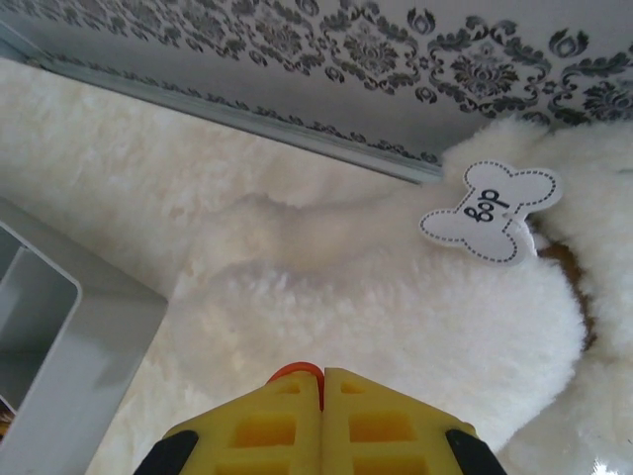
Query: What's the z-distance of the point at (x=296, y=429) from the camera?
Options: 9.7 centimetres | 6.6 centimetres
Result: 6.6 centimetres
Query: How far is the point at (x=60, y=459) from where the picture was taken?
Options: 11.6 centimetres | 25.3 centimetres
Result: 25.3 centimetres
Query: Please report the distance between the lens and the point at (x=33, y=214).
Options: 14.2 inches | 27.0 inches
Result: 14.2 inches
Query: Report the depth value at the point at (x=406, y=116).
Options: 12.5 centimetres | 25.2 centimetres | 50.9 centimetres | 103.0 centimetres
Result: 25.2 centimetres
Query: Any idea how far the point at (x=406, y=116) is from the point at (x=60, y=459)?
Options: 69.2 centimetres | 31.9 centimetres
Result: 31.9 centimetres
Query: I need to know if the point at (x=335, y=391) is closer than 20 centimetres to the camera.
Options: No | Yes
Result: Yes
